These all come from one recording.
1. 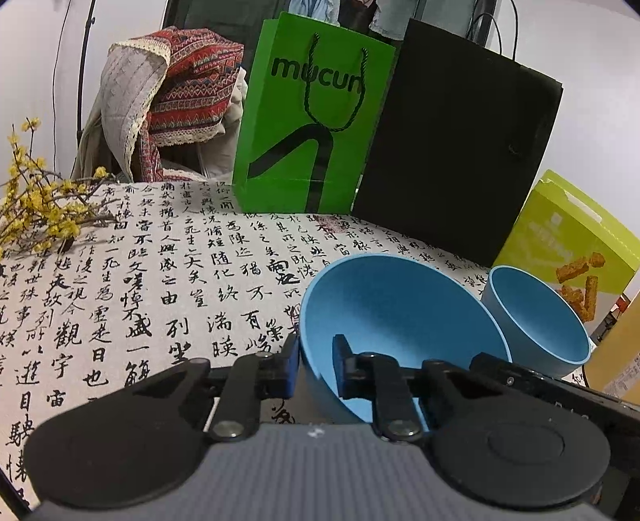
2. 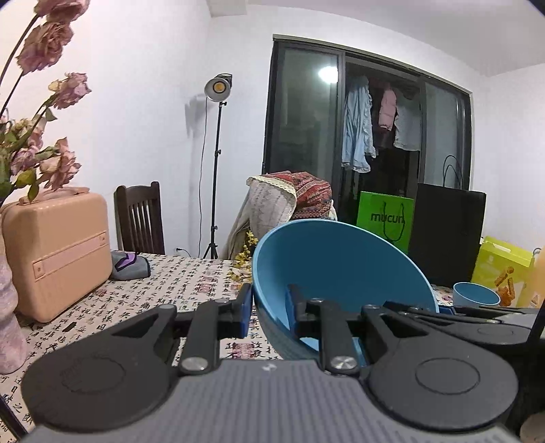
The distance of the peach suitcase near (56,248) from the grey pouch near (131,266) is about 31.0 cm.
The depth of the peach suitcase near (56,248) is 37.8 cm.
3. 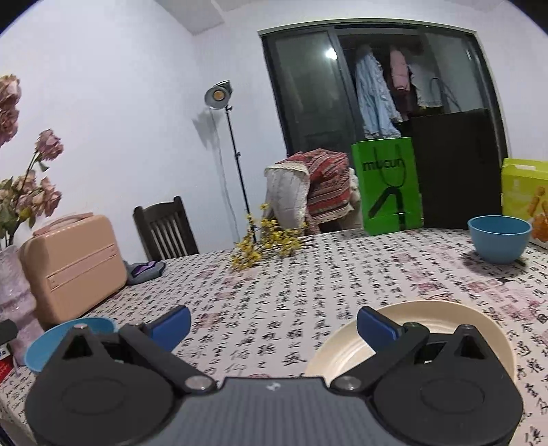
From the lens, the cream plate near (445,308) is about 23.2 cm away.
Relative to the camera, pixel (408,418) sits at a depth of 4.0 cm.
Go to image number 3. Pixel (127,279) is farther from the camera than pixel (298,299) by 26.5 cm.
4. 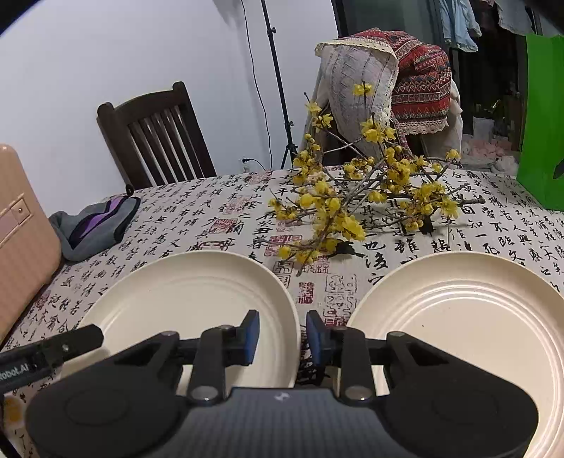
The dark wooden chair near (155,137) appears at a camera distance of 69.7 cm.
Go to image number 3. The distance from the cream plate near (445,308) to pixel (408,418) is 25.2 cm.
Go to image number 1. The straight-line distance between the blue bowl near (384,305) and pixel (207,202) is 30.1 cm.
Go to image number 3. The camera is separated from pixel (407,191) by 65.9 cm.
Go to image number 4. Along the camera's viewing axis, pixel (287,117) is 137.3 cm out.
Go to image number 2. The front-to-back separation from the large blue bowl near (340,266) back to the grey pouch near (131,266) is 44.4 cm.
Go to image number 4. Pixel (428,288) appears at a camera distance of 17.3 cm.
